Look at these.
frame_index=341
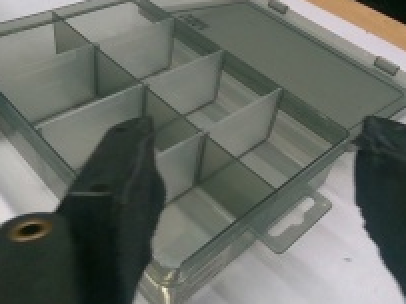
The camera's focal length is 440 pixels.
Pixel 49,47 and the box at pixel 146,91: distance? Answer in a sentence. As the crow flies, pixel 49,47 to the box at pixel 146,91 is 100 mm.
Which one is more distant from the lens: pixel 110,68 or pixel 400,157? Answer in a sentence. From the camera's viewpoint, the farther of pixel 110,68 and pixel 400,157 is pixel 110,68.
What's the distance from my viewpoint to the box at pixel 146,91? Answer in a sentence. The distance from the camera to the box at pixel 146,91 is 240 mm.
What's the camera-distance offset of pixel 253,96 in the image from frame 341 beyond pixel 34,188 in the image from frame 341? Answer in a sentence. The additional distance from the camera to pixel 253,96 in the image from frame 341, beyond pixel 34,188 in the image from frame 341, is 44 mm.
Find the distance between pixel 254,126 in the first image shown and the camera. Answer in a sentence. From the lens, pixel 254,126 in the first image shown is about 255 mm away.
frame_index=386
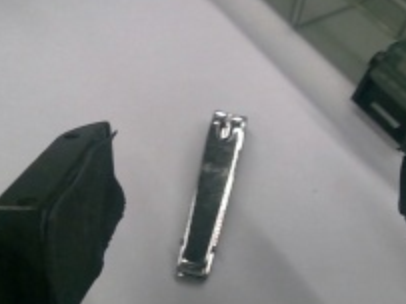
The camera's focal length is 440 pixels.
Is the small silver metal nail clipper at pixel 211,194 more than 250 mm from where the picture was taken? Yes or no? No.
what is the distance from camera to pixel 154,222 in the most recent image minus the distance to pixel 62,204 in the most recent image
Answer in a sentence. The distance from the camera to pixel 154,222 in the most recent image minus the distance to pixel 62,204 in the most recent image comes out to 67 mm.
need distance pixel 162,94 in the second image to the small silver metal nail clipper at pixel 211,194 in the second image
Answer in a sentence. From pixel 162,94 in the second image to the small silver metal nail clipper at pixel 211,194 in the second image it is 47 mm.
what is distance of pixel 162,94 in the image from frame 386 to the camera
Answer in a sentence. The camera sees pixel 162,94 in the image from frame 386 at a depth of 164 mm.
